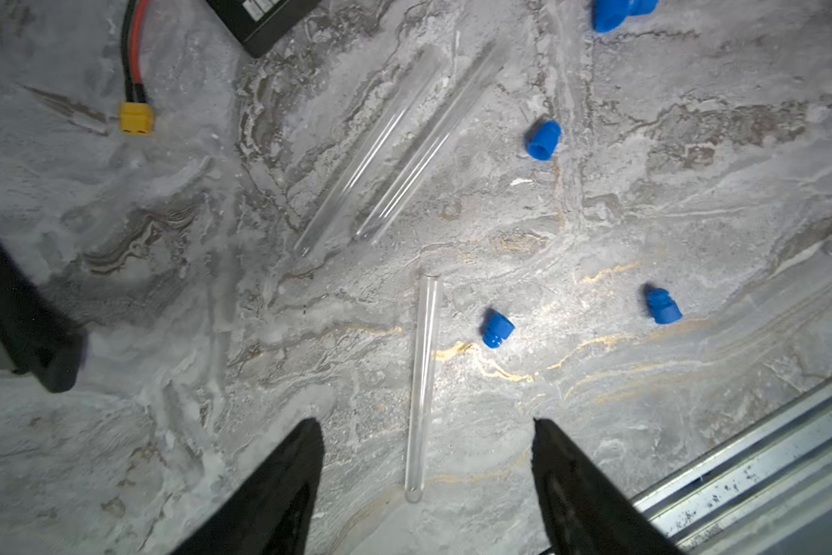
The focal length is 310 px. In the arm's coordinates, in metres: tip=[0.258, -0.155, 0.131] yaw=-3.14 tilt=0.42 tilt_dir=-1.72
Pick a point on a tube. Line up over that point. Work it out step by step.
Tube: at (430, 289)
Going straight down, the gripper lands at: (417, 330)
Error right in the image ≈ 0.008 m
Error up in the image ≈ 0.027 m
Image right, in the arm's axes = (cos(yaw), sin(yaw)) = (cos(-3.14), sin(-3.14)) = (-1.000, -0.002)
Image up, in the arm's axes = (-sin(yaw), cos(yaw)) = (0.002, -1.000)
Move = error right × image right + error up × image up = 0.008 × (-1.000, -0.002) + 0.027 × (0.002, -1.000) = (-0.008, -0.027) m
Goal = tip + move = (0.258, -0.155) + (-0.008, -0.027) = (0.250, -0.182) m
Length of the move = √((-0.008)² + (-0.027)²) = 0.028 m
Already lined up (within 0.02 m)? 0.028 ≥ 0.02, so no
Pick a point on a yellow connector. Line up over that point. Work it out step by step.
Yellow connector: at (135, 113)
Going straight down, the gripper lands at: (417, 330)
Error right in the image ≈ -0.167 m
Error up in the image ≈ 0.128 m
Image right, in the arm's axes = (cos(yaw), sin(yaw)) = (cos(-3.14), sin(-3.14)) = (-1.000, -0.002)
Image up, in the arm's axes = (-sin(yaw), cos(yaw)) = (0.002, -1.000)
Move = error right × image right + error up × image up = -0.167 × (-1.000, -0.002) + 0.128 × (0.002, -1.000) = (0.167, -0.128) m
Goal = tip + move = (0.258, -0.155) + (0.167, -0.128) = (0.425, -0.283) m
Length of the move = √(0.167² + (-0.128)²) = 0.210 m
Already lined up (within 0.02 m)? 0.210 ≥ 0.02, so no
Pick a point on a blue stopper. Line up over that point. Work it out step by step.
Blue stopper: at (541, 146)
Going straight down, the gripper lands at: (417, 330)
Error right in the image ≈ 0.081 m
Error up in the image ≈ 0.115 m
Image right, in the arm's axes = (cos(yaw), sin(yaw)) = (cos(-3.14), sin(-3.14)) = (-1.000, -0.002)
Image up, in the arm's axes = (-sin(yaw), cos(yaw)) = (0.002, -1.000)
Move = error right × image right + error up × image up = 0.081 × (-1.000, -0.002) + 0.115 × (0.002, -1.000) = (-0.081, -0.115) m
Goal = tip + move = (0.258, -0.155) + (-0.081, -0.115) = (0.177, -0.270) m
Length of the move = √((-0.081)² + (-0.115)²) = 0.141 m
Already lined up (within 0.02 m)? 0.141 ≥ 0.02, so no
